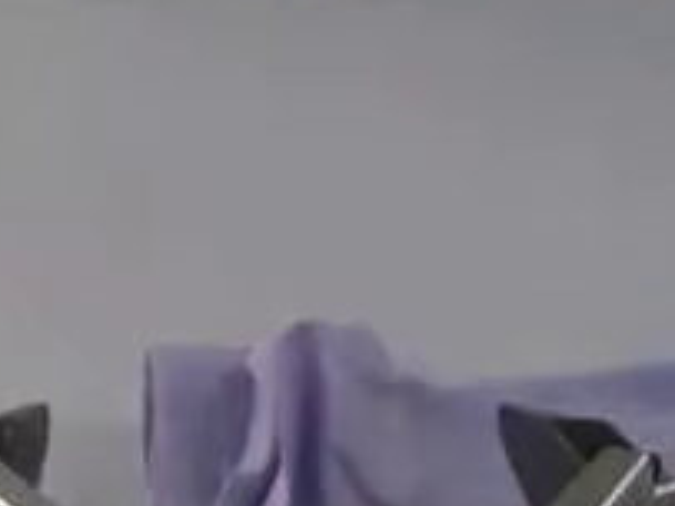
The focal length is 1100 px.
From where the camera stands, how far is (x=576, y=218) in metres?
0.39

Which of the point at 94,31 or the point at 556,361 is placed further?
the point at 94,31

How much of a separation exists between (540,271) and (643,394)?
0.07m

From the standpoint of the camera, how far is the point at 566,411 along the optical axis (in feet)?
0.98

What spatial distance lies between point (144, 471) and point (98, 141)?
0.18m

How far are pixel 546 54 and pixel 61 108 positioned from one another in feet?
0.71

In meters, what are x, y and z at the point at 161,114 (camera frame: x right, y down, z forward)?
(-0.072, -0.056, 0.435)

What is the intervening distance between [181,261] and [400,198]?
8.6cm

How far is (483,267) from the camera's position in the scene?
1.185ft

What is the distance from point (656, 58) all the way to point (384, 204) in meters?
0.18

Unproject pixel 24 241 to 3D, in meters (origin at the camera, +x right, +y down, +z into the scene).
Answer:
(-0.104, -0.004, 0.358)

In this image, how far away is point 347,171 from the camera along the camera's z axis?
1.337 feet

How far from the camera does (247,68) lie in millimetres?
478

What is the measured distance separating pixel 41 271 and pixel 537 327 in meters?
0.15

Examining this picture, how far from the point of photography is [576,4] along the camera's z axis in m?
0.55

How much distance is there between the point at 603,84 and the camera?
47.7 cm

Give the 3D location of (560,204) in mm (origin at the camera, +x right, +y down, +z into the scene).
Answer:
(77, -18, 395)

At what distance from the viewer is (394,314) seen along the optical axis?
0.34 metres

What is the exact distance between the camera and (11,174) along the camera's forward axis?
0.39m
